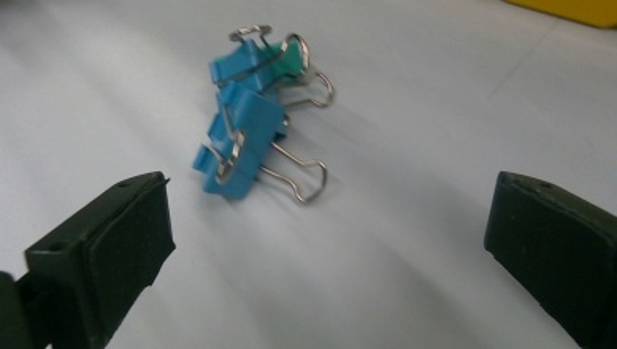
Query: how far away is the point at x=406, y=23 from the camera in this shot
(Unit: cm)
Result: 20.0 cm.
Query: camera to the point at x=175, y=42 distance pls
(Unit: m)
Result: 0.215 m.
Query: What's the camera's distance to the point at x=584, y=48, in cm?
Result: 17.2 cm.
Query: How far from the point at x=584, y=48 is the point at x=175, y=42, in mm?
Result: 225 mm.
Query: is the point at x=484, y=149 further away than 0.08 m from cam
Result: Yes.
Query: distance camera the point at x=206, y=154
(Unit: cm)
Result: 15.0 cm.
